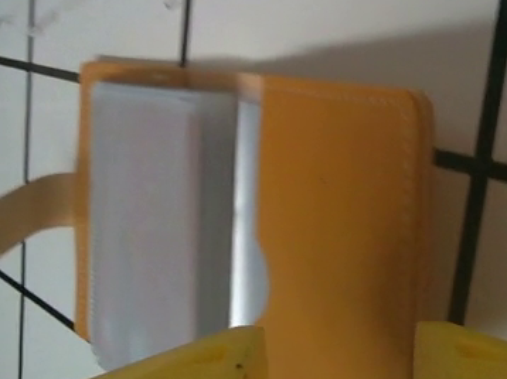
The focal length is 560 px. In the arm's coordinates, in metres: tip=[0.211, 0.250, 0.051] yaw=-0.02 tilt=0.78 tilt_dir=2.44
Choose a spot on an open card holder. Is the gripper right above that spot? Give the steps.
Open card holder: pixel (343, 225)
Going straight down, the gripper lands at: (423, 310)
Error right in the picture: about -0.016 m
Error up in the picture: about 0.017 m
Picture right, in the arm's axes = (cos(yaw), sin(yaw)) = (cos(-0.02), sin(-0.02)) = (1.000, -0.020)
Picture up, in the arm's axes = (-sin(yaw), cos(yaw)) = (0.020, 1.000)
Move = error right * picture right + error up * picture up = -0.016 * (1.000, -0.020) + 0.017 * (0.020, 1.000) = (-0.016, 0.017) m
New position = tip + move = (0.211, 0.250) + (-0.016, 0.017) = (0.195, 0.267) m
Length of the move = sqrt((-0.016)^2 + 0.017^2) = 0.023 m
Lined up (within 0.02 m)? 0.023 >= 0.02, so no
